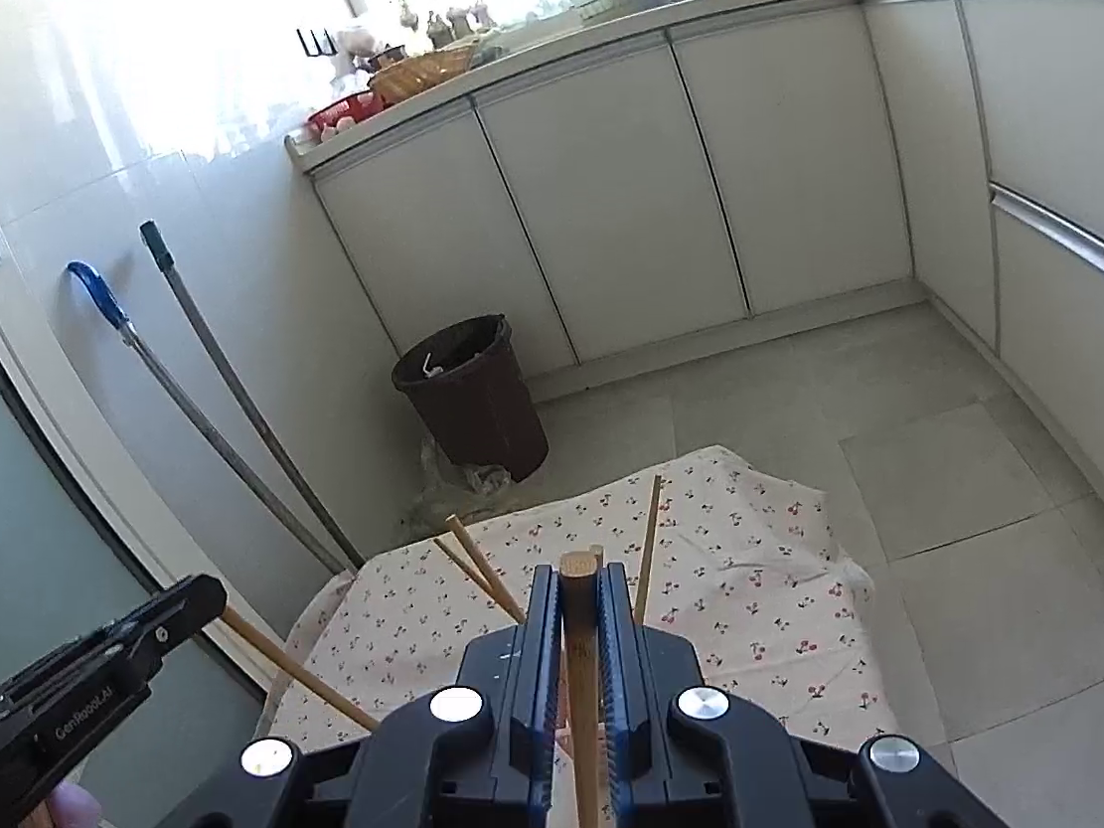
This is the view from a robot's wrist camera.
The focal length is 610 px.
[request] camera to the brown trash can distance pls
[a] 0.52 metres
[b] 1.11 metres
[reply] [b]
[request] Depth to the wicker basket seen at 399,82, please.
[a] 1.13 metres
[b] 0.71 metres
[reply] [a]
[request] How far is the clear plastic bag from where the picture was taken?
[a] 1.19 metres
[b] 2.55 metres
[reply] [a]
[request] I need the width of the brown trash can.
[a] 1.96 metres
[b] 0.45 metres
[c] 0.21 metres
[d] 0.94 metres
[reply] [c]
